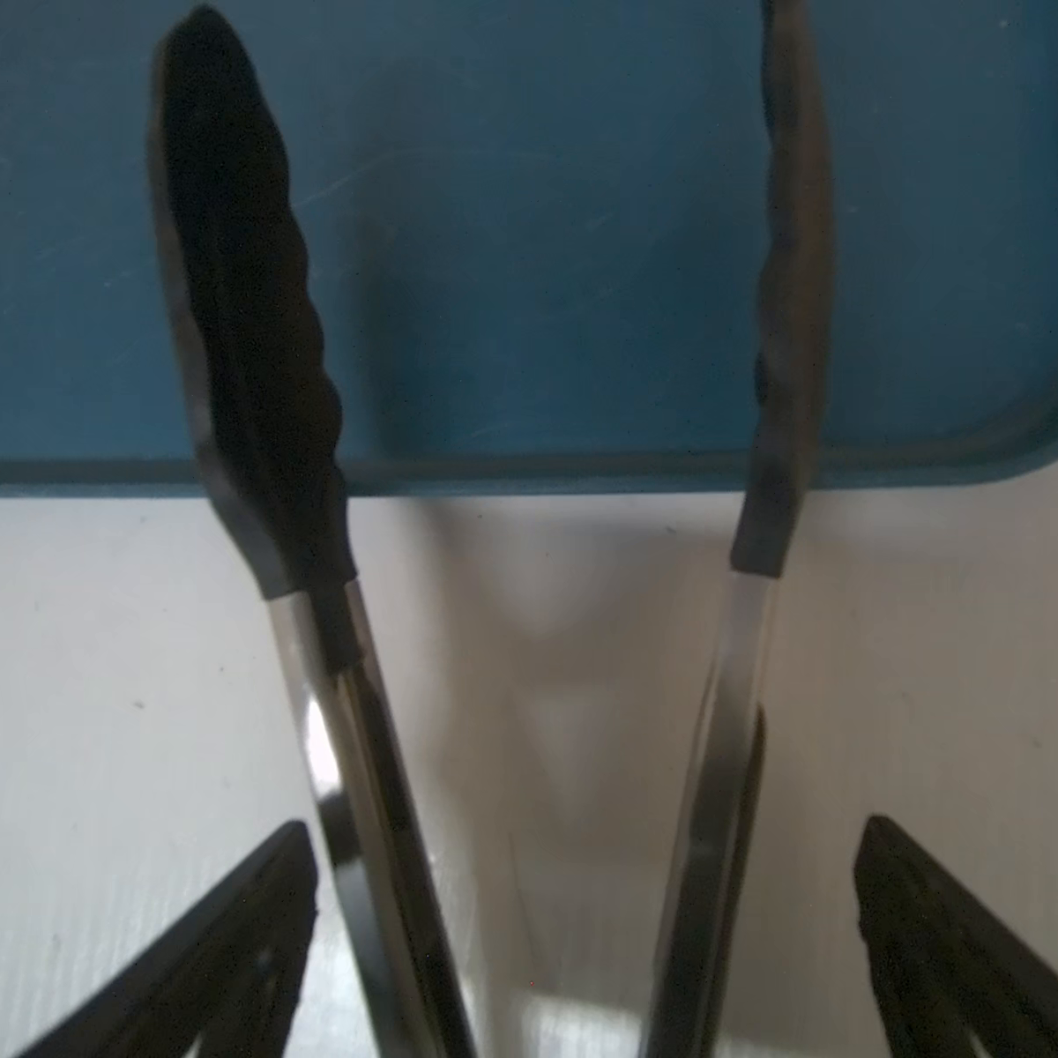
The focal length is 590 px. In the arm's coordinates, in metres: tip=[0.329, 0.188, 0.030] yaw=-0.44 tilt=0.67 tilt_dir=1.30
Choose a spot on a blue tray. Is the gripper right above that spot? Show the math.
Blue tray: at (531, 152)
Where the gripper would land: (594, 821)
Gap right in the picture ≈ -0.013 m
Gap up in the picture ≈ 0.131 m
Picture right, in the arm's axes = (cos(yaw), sin(yaw)) = (cos(-0.44), sin(-0.44)) = (0.905, -0.426)
Picture up, in the arm's axes = (-sin(yaw), cos(yaw)) = (0.426, 0.905)
Move = gap right × picture right + gap up × picture up = -0.013 × (0.905, -0.426) + 0.131 × (0.426, 0.905) = (0.044, 0.124) m
Target = tip + move = (0.329, 0.188) + (0.044, 0.124) = (0.373, 0.312) m
Distance to move = √(0.044² + 0.124²) = 0.132 m
Lined up (within 0.02 m)? 0.132 ≥ 0.02, so no
